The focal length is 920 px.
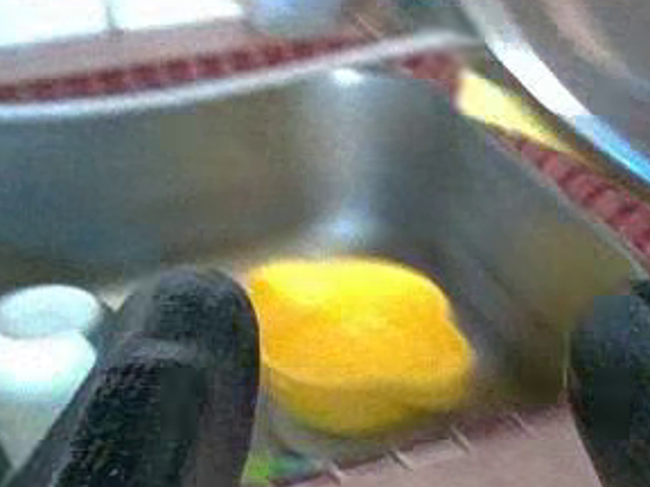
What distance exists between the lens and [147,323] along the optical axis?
91 millimetres

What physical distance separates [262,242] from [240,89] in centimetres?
10.9

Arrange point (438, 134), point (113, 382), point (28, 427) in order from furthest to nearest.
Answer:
point (438, 134) > point (28, 427) > point (113, 382)

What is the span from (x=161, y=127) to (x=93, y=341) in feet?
0.490

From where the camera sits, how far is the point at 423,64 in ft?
1.774

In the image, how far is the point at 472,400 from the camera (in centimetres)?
45.9

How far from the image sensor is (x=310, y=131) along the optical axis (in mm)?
560

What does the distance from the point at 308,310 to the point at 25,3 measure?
260mm

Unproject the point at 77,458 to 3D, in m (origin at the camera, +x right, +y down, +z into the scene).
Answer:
(-0.018, 0.016, 0.066)

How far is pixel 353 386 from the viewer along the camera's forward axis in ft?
1.482

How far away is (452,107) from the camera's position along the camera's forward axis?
0.504 meters

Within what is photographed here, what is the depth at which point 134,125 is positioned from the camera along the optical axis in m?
0.522

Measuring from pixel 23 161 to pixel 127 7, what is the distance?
13.4 centimetres

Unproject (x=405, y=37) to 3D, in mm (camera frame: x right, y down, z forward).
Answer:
(48, -124, 548)

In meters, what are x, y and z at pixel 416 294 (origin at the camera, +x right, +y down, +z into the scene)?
(0.050, 0.028, 0.503)

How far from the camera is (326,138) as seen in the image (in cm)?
56.3

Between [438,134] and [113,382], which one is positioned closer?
[113,382]

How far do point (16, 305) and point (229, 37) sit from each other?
22.3 centimetres

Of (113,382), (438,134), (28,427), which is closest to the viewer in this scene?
(113,382)

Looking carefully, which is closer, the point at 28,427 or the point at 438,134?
the point at 28,427

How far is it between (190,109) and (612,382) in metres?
0.457

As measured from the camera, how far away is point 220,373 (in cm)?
8.5
